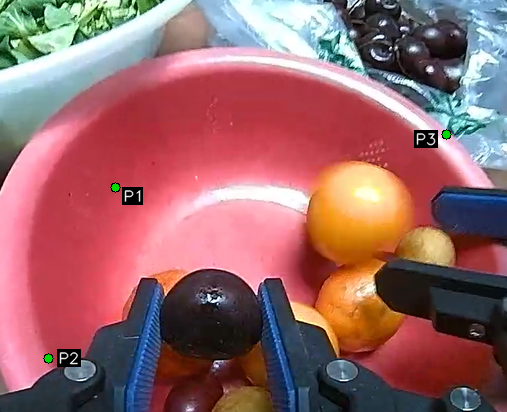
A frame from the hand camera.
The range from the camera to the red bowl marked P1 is 6.7 inches.
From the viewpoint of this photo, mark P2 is 4.0 inches away.
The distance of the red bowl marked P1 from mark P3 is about 6.0 inches.
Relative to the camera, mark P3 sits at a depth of 7.1 inches.
